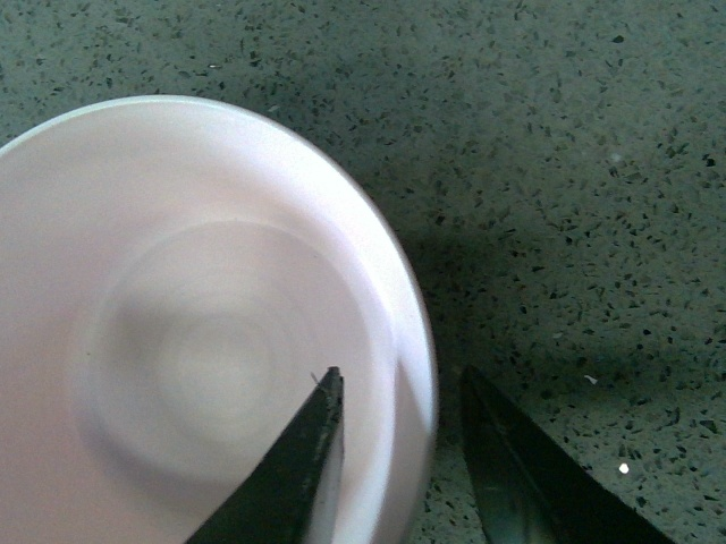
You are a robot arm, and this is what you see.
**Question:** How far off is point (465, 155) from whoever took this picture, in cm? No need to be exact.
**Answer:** around 13 centimetres

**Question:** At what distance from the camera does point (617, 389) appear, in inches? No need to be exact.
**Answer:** around 4 inches

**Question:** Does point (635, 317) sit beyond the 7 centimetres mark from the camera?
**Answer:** yes

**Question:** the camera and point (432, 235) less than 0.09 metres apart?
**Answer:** no

